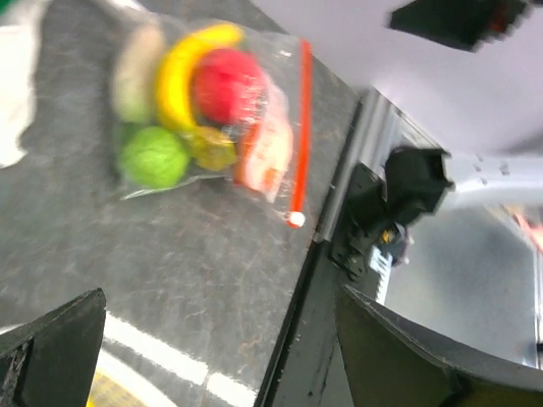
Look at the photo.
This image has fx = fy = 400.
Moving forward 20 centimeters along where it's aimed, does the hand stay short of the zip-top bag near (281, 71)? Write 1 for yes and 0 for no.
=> 1
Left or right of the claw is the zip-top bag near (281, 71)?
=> For the zip-top bag near (281, 71), it's right.
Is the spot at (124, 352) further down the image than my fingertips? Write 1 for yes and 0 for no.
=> 1.
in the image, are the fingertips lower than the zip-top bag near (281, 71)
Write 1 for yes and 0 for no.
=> 1.
